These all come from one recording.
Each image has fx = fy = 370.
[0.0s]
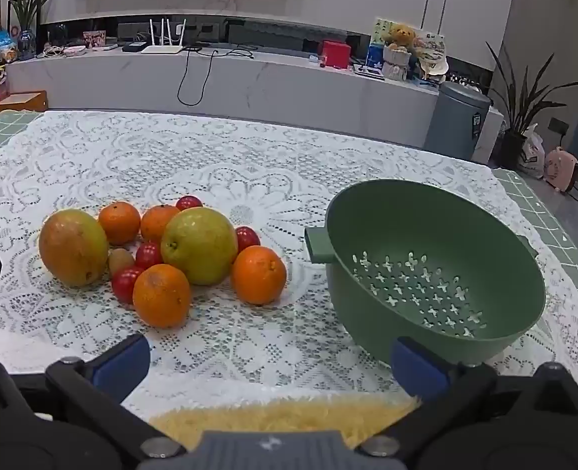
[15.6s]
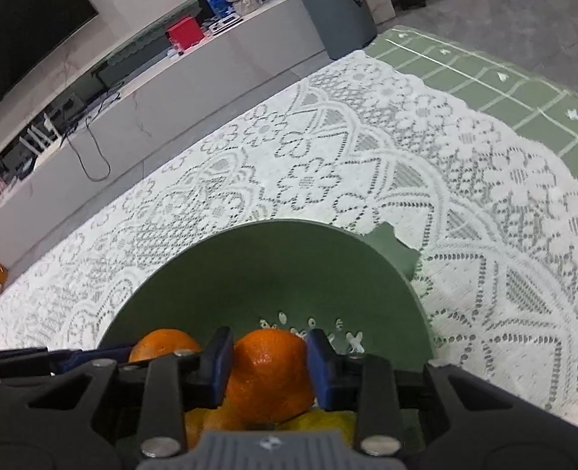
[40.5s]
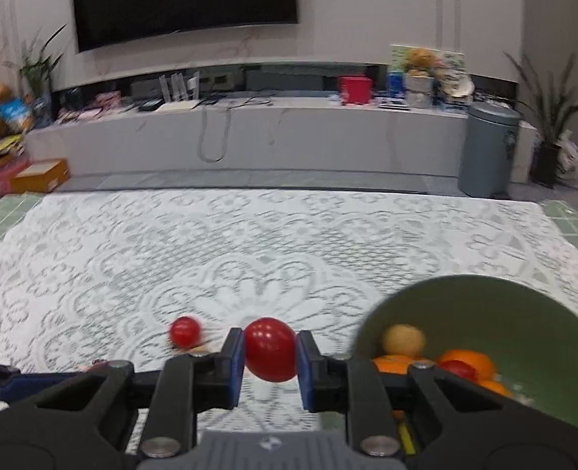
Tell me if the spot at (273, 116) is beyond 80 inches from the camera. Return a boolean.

false

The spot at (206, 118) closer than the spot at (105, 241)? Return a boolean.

false

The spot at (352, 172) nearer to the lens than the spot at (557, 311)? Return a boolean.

false

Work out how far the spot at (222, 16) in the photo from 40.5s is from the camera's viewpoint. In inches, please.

~62 inches

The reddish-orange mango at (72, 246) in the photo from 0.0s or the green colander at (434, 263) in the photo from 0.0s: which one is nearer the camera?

the reddish-orange mango

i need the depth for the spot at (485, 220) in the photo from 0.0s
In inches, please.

~13 inches

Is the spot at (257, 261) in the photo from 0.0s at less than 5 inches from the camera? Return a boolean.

false

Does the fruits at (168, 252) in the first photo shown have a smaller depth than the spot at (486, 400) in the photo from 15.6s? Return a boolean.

false

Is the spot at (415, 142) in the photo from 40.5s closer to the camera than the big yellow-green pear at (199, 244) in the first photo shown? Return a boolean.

false

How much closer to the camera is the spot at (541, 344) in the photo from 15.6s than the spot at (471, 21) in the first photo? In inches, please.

58 inches

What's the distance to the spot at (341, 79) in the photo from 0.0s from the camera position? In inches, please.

~66 inches

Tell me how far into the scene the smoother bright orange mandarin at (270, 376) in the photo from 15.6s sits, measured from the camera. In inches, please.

~5 inches

